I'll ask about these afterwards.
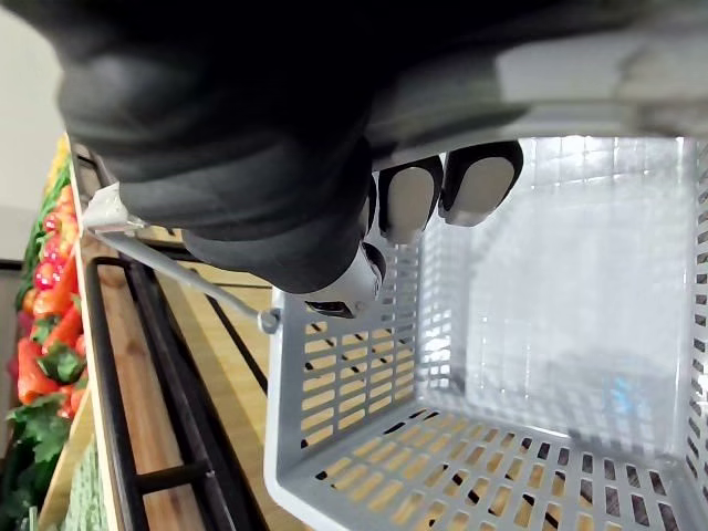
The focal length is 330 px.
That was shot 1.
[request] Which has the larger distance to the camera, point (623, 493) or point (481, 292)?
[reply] point (481, 292)
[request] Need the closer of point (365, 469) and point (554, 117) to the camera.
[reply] point (554, 117)
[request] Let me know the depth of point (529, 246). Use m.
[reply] 0.311 metres
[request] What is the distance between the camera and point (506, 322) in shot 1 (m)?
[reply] 0.326 metres
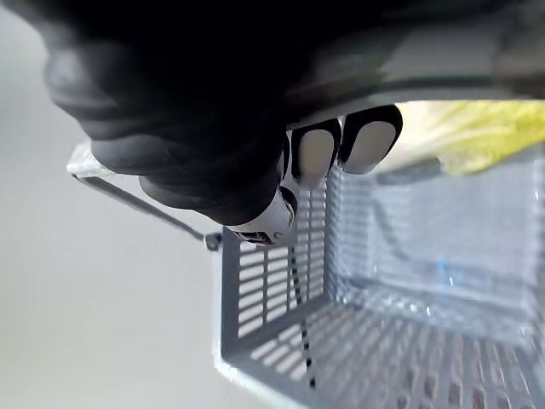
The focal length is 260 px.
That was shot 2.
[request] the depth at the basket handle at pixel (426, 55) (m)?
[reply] 0.059 metres
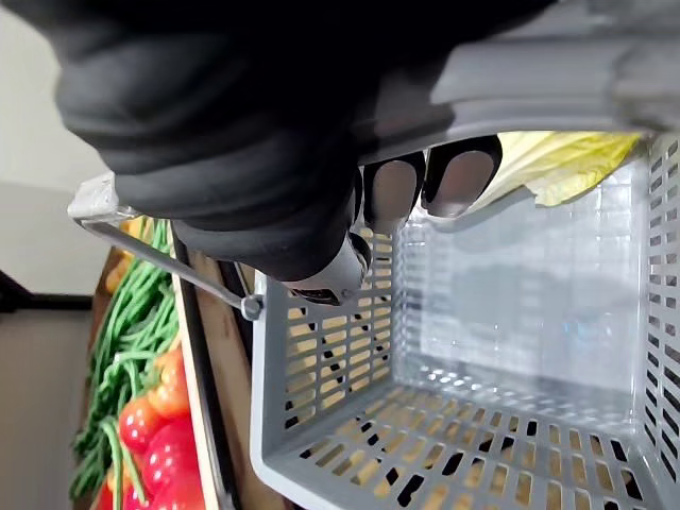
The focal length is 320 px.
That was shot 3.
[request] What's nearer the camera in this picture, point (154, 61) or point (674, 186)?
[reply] point (154, 61)
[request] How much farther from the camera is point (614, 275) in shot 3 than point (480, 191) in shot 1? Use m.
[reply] 0.168 metres
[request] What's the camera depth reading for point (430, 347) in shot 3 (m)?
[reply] 0.369 metres
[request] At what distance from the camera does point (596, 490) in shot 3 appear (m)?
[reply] 0.212 metres
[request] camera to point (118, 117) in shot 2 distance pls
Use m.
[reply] 0.047 metres
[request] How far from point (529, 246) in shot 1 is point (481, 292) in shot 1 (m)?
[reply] 0.063 metres
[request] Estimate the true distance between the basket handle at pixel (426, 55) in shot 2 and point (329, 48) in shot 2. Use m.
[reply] 0.023 metres
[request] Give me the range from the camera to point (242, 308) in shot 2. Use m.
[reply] 0.276 metres
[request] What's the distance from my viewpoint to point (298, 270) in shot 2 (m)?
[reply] 0.329 metres
